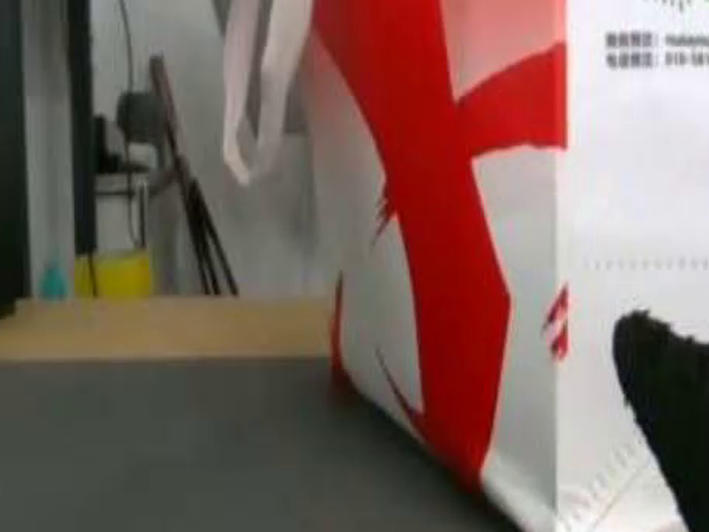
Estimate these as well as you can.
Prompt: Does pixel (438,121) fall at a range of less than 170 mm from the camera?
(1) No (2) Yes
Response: (1)

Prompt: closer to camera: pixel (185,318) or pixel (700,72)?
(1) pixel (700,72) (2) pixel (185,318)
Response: (1)

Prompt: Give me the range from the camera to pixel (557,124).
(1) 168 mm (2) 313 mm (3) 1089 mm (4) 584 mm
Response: (2)

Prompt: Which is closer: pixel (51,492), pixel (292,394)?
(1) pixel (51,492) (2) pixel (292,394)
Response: (1)

